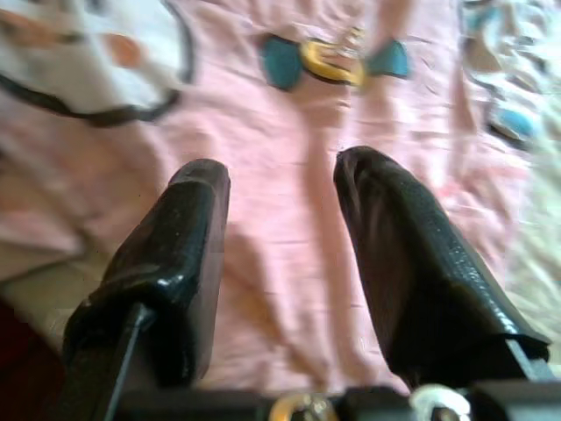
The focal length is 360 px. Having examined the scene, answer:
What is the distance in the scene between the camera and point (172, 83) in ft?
0.78

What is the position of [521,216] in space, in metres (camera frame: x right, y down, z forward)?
(0.177, 0.006, 0.251)

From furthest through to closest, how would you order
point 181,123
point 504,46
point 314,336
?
point 504,46
point 181,123
point 314,336

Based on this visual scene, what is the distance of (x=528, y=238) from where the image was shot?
0.25 meters

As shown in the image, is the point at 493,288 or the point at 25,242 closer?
the point at 493,288

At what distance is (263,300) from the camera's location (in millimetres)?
200

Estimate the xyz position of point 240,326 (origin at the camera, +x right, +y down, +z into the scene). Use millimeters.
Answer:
(-20, 68, 198)

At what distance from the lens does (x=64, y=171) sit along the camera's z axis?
0.22 m

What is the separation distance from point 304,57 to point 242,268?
0.18m

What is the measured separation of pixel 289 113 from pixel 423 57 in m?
0.14

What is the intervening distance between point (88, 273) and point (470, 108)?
318 mm

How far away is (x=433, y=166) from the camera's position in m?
0.26

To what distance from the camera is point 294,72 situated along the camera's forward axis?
286mm

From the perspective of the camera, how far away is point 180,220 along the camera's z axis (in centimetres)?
6.4

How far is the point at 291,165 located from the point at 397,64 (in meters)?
0.14

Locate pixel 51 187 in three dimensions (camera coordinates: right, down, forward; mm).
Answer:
(-143, -13, 223)

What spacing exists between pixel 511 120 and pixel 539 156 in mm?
39

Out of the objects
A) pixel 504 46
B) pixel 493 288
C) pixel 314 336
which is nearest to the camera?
pixel 493 288

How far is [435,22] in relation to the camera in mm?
320

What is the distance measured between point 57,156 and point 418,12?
1.057 feet

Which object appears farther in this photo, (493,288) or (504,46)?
(504,46)

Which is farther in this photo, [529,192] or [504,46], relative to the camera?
[504,46]

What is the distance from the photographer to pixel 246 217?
0.22 meters
